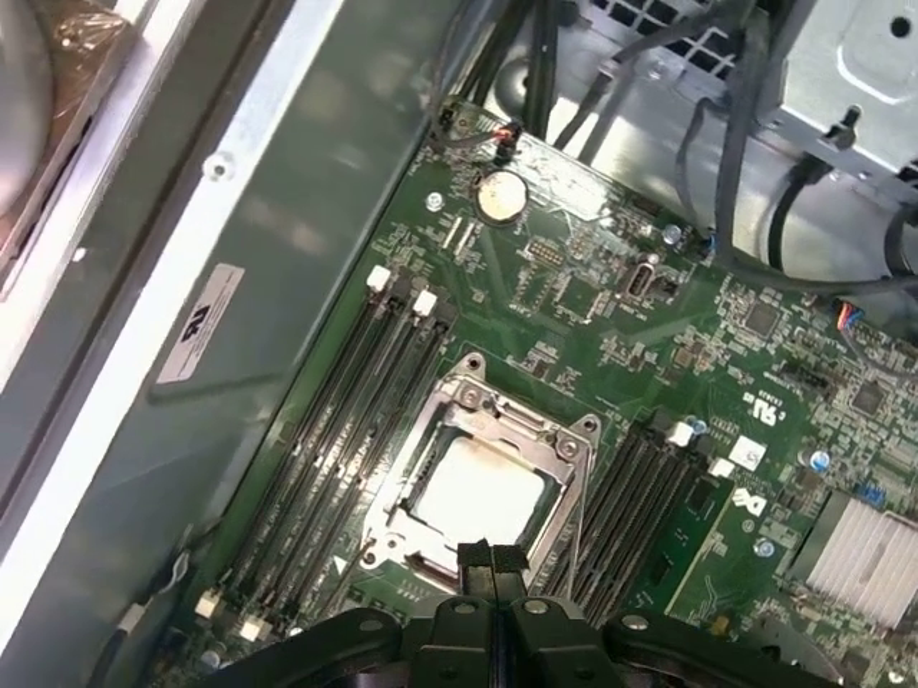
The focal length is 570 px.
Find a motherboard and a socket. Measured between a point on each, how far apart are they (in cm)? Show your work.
Motherboard: at (746, 475), depth ≈ 24.7 cm
Socket: at (481, 489), depth ≈ 23.7 cm
Gap in the image plane ≈ 11.7 cm
Depth gap = 24.7 − 23.7 = 1.0 cm
Straight-line distance = √(gap in the image plane² + depth gap²) = √(11.7² + 1.0²) = 11.7 cm
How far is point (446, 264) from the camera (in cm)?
24.2
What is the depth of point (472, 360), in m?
0.244
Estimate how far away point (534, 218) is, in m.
0.242
